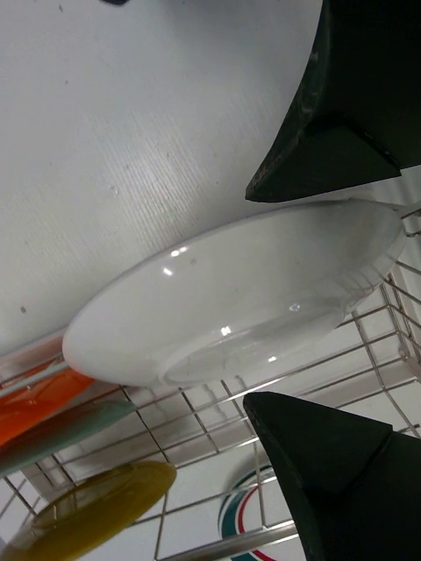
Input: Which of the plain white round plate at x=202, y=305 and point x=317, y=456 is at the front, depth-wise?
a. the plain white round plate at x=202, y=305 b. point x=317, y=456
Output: b.
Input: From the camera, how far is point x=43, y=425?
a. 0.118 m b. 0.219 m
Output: b.
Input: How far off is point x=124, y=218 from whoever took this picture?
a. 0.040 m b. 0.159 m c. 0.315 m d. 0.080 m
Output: c.
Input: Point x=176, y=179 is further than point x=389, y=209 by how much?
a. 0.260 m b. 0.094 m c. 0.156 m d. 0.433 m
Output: c.
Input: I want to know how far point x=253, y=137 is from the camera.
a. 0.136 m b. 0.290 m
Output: b.
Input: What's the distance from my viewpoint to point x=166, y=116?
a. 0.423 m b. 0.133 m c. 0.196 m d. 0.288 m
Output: d.
